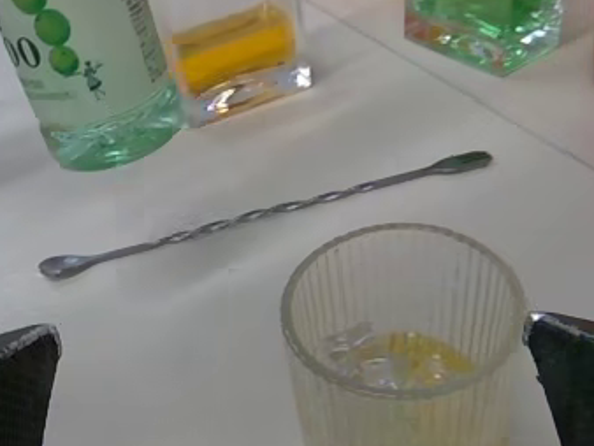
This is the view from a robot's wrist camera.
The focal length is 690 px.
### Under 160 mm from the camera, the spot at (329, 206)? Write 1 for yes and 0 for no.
0

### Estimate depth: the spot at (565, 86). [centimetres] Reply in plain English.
The spot at (565, 86) is at a depth of 43.5 cm.

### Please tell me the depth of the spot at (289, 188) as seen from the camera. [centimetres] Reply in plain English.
Measured from the camera, the spot at (289, 188) is 38.7 cm away.

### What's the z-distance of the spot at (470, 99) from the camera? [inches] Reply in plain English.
The estimated depth of the spot at (470, 99) from the camera is 17.2 in.

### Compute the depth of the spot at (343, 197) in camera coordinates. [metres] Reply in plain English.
The estimated depth of the spot at (343, 197) from the camera is 0.374 m.

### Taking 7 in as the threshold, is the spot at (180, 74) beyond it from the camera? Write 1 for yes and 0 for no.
1

